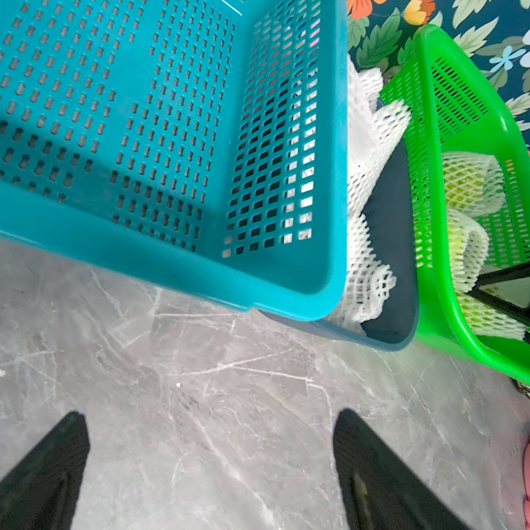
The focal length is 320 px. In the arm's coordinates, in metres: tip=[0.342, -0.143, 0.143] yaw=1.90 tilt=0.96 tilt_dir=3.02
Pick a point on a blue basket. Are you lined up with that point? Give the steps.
Blue basket: pixel (100, 105)
Where the gripper would land if it went straight down: (107, 400)
Gap right in the image ≈ -0.031 m
Gap up in the image ≈ 0.189 m
Image right, in the arm's axes = (cos(yaw), sin(yaw)) = (cos(1.90), sin(1.90)) = (-0.323, 0.946)
Image up, in the arm's axes = (-sin(yaw), cos(yaw)) = (-0.946, -0.323)
Move = gap right × image right + gap up × image up = -0.031 × (-0.323, 0.946) + 0.189 × (-0.946, -0.323) = (-0.169, -0.090) m
New position = tip + move = (0.342, -0.143) + (-0.169, -0.090) = (0.173, -0.233) m
Distance to move = √((-0.169)² + (-0.090)²) = 0.191 m
Lined up (within 0.02 m)? 0.191 ≥ 0.02, so no
